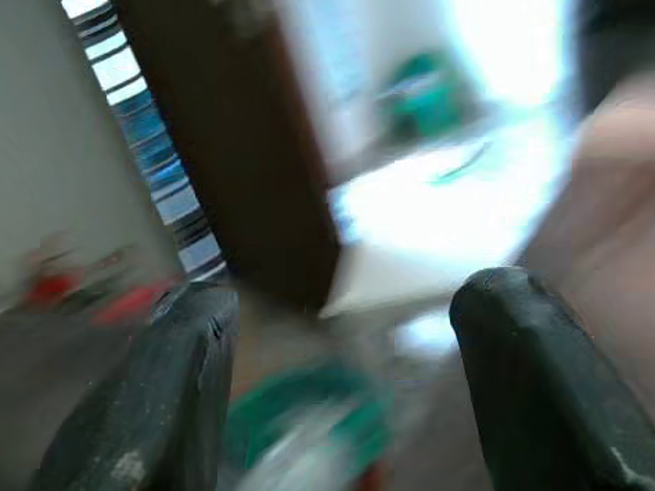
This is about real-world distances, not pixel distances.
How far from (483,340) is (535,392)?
2.1cm

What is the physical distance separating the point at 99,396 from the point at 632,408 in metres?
0.06

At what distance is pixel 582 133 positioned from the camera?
21.5 cm

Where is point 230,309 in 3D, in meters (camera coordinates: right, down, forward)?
(-0.016, 0.010, 0.092)

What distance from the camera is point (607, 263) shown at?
0.716 ft

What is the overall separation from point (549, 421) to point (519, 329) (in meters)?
0.01

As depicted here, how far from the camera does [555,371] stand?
0.07 m

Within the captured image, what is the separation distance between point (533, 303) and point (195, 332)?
4.8 cm

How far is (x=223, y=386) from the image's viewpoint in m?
0.09

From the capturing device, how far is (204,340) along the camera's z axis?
7.4 centimetres

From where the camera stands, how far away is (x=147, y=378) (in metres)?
0.07

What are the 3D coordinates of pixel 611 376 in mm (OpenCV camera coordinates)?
(33, 15, 66)

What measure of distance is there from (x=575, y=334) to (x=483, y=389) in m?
0.02

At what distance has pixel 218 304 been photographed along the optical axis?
0.280 feet

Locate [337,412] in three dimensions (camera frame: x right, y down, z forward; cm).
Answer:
(1.5, 28.5, 95.1)

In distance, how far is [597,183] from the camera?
0.702ft

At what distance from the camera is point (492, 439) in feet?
0.29
